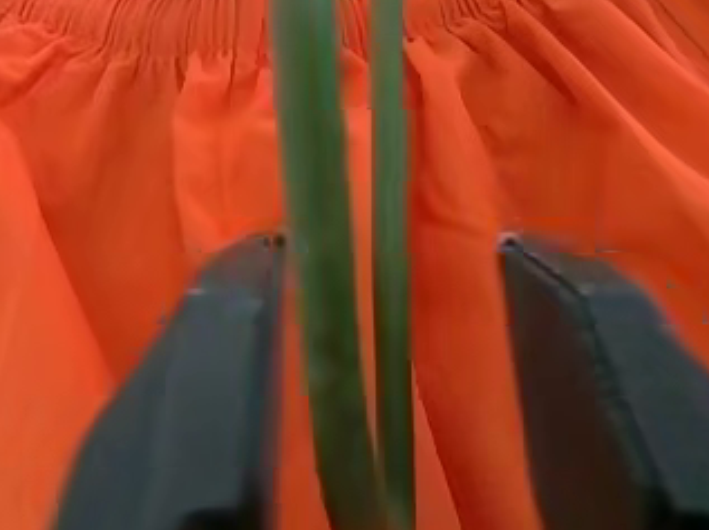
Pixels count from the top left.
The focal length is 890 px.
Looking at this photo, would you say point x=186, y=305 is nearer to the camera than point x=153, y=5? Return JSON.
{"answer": true}

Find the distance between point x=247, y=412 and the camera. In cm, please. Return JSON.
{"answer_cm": 6.6}

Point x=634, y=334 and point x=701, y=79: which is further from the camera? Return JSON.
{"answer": "point x=701, y=79"}

